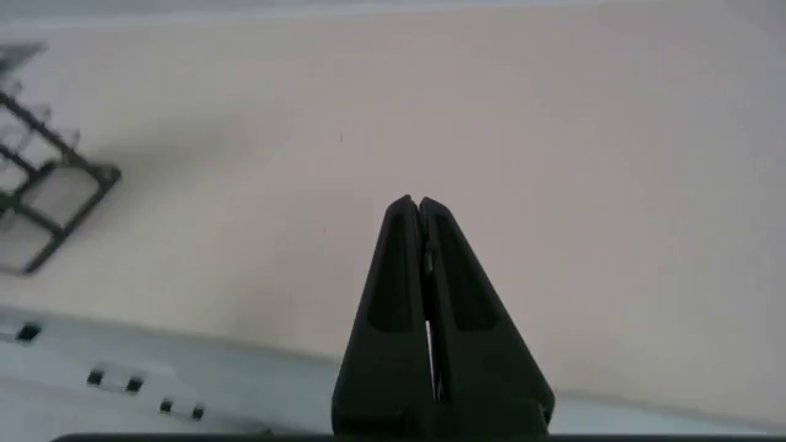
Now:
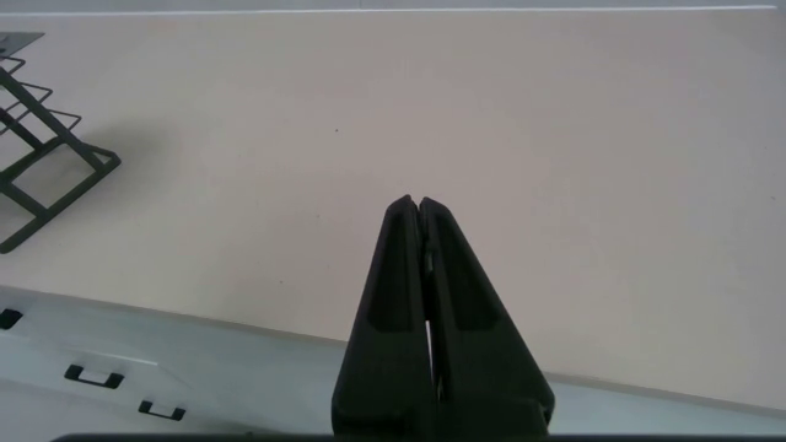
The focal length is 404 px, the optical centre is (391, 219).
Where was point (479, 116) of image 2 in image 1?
[481, 113]
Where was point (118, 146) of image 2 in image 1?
[121, 158]
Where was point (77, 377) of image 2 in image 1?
[99, 382]
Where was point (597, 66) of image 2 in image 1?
[602, 55]
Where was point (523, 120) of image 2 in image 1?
[527, 116]
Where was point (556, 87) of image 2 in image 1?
[560, 79]
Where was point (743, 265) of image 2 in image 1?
[756, 263]
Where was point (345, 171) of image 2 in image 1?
[348, 177]
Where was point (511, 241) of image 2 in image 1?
[517, 245]
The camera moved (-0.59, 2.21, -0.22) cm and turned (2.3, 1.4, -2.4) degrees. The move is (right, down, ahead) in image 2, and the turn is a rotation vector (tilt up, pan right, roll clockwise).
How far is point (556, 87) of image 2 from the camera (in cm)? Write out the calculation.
Same point in image 1: (560, 79)
Lens distortion: small
With the camera's turn undone = (560, 79) rotated by (-2.3, -1.4, 2.4) degrees = (552, 105)
Disparity in y = 105 - 87 = 18 px
Pixels from centre = 105 - 219 = -114 px
Depth = (focal length * move down - pixels from centre * move ahead) / disparity = (404 * 2.21 - (-114) * (-0.22)) / 18 = (892.84 - 25.08) / 18 = 867.76 / 18 = 48.2 cm
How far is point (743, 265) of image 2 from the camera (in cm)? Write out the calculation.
Same point in image 1: (756, 263)
Lens distortion: small
With the camera's turn undone = (756, 263) rotated by (-2.3, -1.4, 2.4) degrees = (738, 293)
Disparity in y = 293 - 265 = 28 px
Pixels from centre = 293 - 219 = 74 px
Depth = (focal length * move down - pixels from centre * move ahead) / disparity = (404 * 2.21 - 74 * (-0.22)) / 28 = (892.84 - (-16.28)) / 28 = 909.12 / 28 = 32.5 cm
